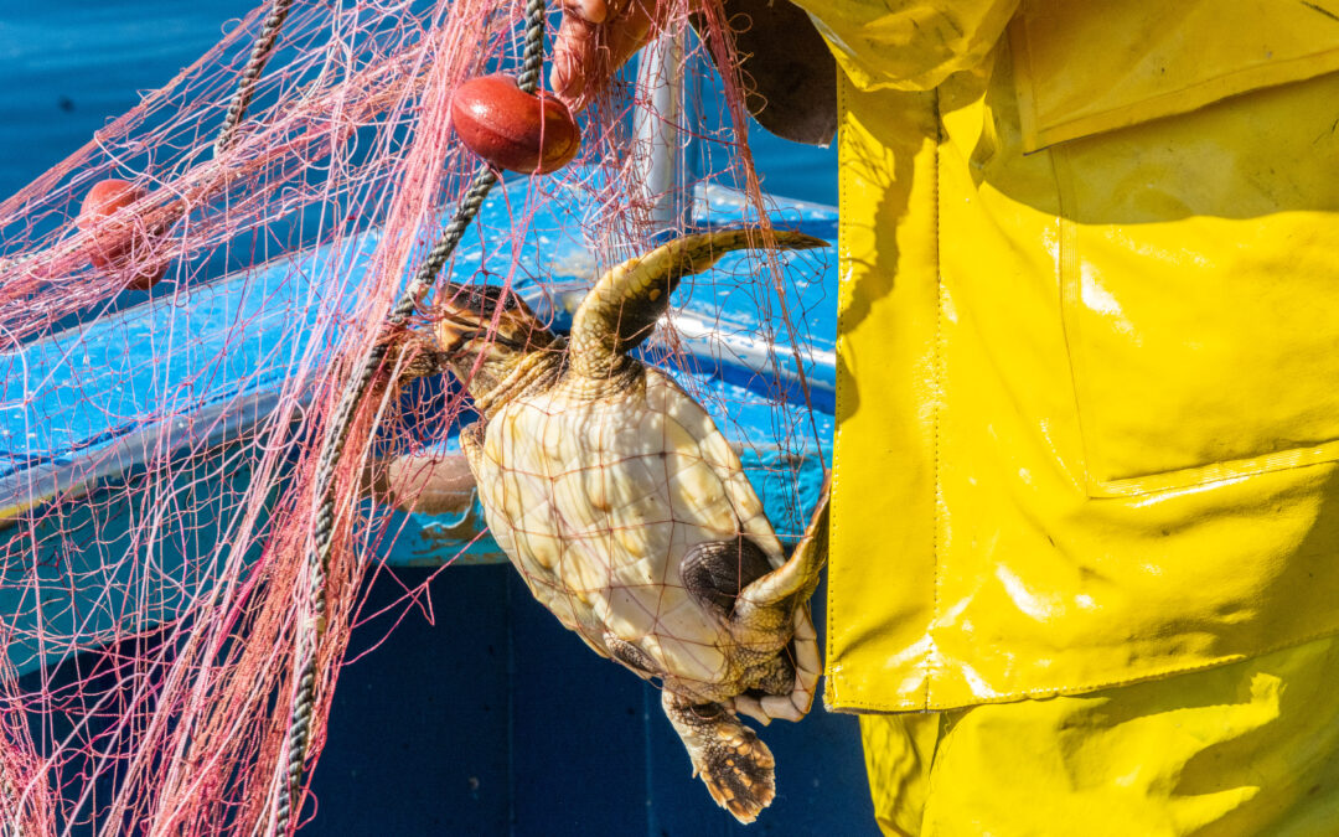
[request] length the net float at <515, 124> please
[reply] 3.3 in
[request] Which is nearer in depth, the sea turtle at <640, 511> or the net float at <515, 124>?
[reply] The net float
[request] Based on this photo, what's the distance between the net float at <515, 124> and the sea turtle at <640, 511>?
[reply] 14.4 in
